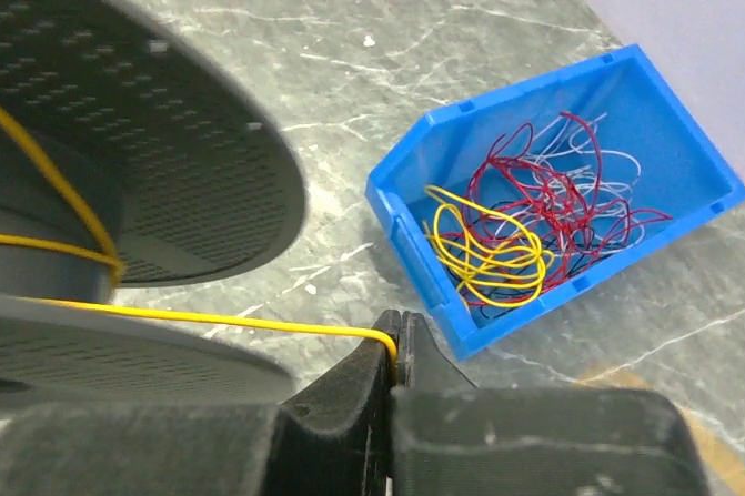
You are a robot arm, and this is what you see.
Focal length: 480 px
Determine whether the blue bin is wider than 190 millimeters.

No.

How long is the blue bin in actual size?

Somewhere around 250 millimeters.

